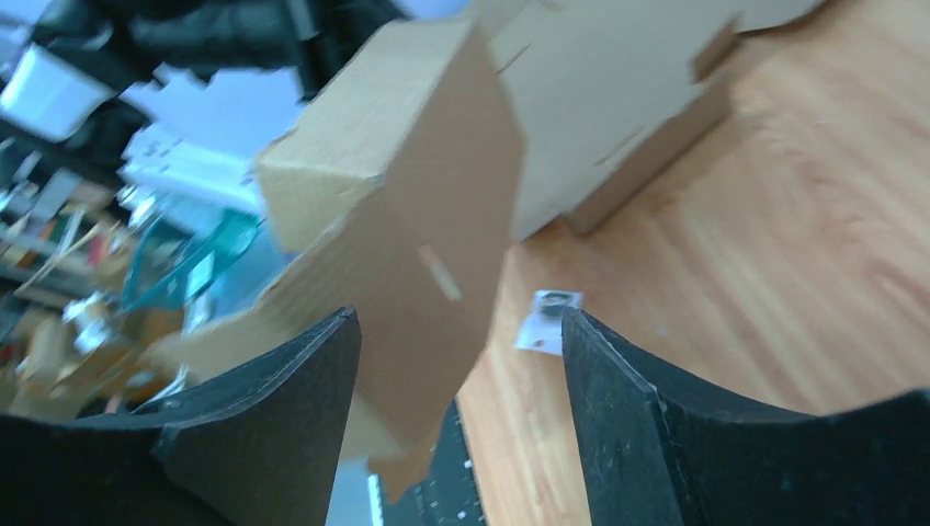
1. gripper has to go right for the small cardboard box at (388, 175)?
No
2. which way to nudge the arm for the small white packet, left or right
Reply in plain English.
Easy: right.
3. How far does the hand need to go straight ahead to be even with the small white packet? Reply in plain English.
About 16.2 cm, forward only.
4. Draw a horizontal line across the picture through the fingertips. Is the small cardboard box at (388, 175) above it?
Yes.
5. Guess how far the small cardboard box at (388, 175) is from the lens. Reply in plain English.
The depth is 15.9 cm.
